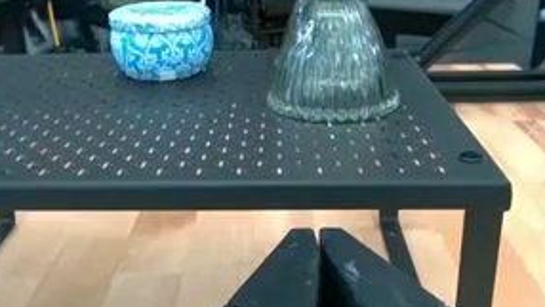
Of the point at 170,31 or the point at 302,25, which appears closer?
the point at 302,25

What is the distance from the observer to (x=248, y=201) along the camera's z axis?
0.813ft

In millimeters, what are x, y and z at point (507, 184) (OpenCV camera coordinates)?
(91, 12, 242)

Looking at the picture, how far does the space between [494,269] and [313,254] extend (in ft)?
0.64

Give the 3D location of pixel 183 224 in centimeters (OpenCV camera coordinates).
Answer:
(-7.2, 5.7, 50.1)

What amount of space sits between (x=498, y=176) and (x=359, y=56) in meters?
0.10

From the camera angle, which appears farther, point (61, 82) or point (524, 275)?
point (524, 275)

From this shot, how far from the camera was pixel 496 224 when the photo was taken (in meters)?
0.25

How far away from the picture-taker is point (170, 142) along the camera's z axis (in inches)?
11.28

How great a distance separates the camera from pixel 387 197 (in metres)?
0.24

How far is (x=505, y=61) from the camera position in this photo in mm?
890

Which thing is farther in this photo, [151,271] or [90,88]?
[151,271]

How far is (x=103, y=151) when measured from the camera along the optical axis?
27.8 centimetres

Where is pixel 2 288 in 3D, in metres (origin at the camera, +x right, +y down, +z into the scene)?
(-0.186, 0.093, 0.419)

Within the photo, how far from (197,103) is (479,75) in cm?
57.5

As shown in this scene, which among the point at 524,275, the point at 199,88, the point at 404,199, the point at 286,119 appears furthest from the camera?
the point at 524,275

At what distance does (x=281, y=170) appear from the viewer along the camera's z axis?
257mm

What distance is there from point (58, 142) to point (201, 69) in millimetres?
126

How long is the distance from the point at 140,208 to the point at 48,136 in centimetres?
7.7

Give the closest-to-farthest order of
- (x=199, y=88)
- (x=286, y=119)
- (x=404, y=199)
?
(x=404, y=199) → (x=286, y=119) → (x=199, y=88)

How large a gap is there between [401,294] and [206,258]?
1.271ft

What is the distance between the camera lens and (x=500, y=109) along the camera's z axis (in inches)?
29.91

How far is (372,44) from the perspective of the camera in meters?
0.32
